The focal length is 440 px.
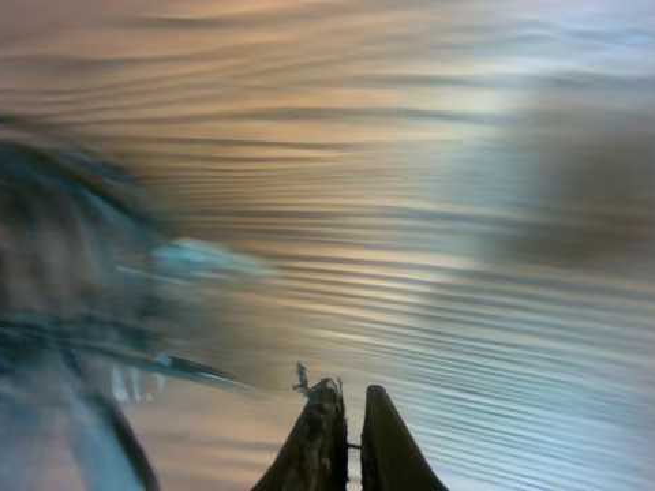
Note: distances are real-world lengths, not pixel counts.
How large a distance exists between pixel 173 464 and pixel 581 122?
0.725 ft

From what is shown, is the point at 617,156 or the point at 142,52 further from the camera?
the point at 142,52

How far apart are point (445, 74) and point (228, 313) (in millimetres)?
115

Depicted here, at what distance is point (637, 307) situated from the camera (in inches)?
4.27

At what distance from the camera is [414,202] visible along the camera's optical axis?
130mm

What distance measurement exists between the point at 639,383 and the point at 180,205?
161 millimetres

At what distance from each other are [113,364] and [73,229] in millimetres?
68

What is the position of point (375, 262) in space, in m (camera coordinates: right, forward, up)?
(0.016, 0.141, -0.005)

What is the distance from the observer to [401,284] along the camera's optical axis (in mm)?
138

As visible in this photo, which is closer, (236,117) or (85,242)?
(236,117)

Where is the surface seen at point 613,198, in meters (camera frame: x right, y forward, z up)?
(0.072, 0.106, 0.012)

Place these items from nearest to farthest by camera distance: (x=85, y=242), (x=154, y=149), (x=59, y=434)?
(x=154, y=149) → (x=85, y=242) → (x=59, y=434)

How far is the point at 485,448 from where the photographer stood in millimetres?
137

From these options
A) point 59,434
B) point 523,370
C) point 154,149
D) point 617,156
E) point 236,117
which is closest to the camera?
point 617,156

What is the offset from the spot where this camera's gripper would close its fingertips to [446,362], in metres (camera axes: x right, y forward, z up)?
(0.031, 0.042, -0.002)

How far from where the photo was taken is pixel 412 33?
0.393ft

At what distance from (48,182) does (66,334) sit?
7.9 centimetres

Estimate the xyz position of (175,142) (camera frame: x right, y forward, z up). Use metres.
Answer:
(-0.056, 0.167, 0.038)

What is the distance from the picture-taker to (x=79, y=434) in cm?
25.3

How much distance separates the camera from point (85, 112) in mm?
185

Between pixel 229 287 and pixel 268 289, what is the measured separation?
1.7 cm

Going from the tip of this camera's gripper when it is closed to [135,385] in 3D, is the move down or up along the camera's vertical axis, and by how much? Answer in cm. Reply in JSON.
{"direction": "down", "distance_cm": 3.3}

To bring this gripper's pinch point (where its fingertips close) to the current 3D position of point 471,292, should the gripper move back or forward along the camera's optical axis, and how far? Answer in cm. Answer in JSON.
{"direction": "forward", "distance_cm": 3.4}

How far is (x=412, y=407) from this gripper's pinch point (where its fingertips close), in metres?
0.059

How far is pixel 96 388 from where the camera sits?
0.235 metres

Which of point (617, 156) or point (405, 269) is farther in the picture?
point (405, 269)

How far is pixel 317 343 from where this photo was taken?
158mm
